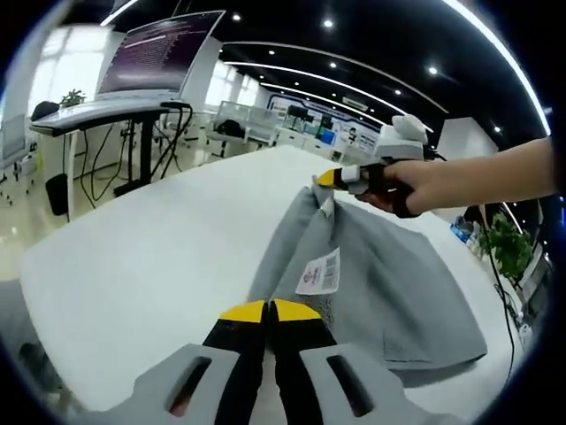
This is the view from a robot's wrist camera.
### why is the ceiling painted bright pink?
it isn't pink, it's black.

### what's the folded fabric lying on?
it's lying on a white table.

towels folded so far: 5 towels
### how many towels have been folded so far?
5 towels

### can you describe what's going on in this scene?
a gray towel is spread on a white table in an office, and a hand is using a yellow-tipped gripper to hold one part of it. another gripper with yellow tips is in the foreground. there's a monitor off to the left, and desks and ceiling lights further back.

### depth from camera for point (248, 288)
In centimetres, please.
14.7 cm

